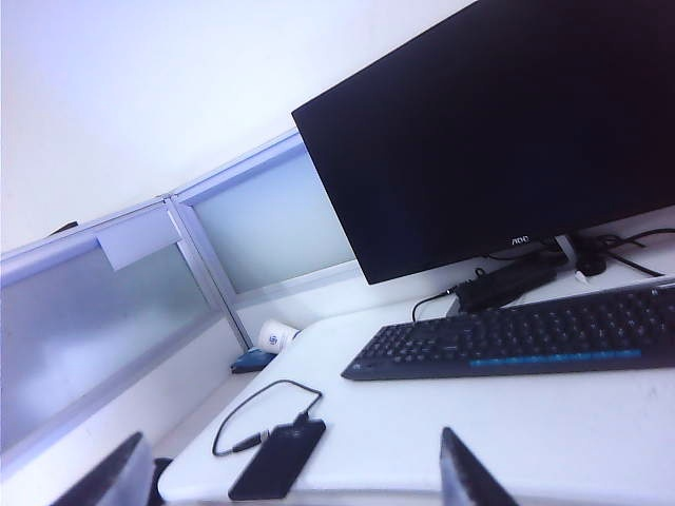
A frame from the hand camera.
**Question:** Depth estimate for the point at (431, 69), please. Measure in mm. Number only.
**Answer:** 646

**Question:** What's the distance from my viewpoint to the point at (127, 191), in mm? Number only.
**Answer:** 1166

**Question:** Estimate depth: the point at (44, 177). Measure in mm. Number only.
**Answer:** 1273

